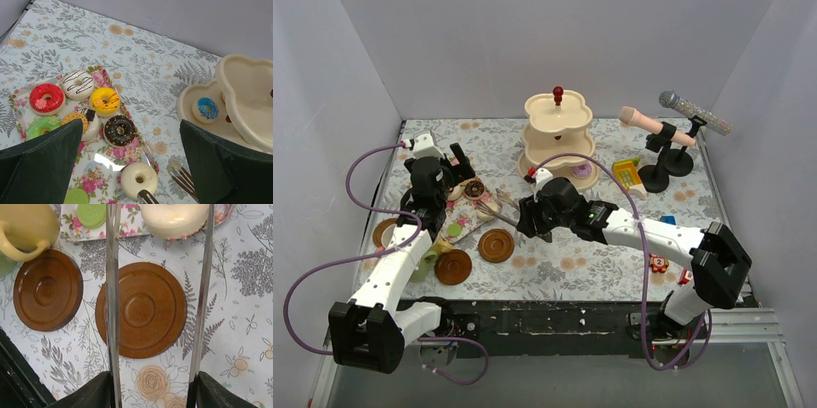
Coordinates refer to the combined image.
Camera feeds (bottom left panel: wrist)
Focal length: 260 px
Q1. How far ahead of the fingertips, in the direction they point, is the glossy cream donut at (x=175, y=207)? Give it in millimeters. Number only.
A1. 175

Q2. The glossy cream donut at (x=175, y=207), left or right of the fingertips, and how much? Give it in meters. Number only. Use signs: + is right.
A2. 0.020

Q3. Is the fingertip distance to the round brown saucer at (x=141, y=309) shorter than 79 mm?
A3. no

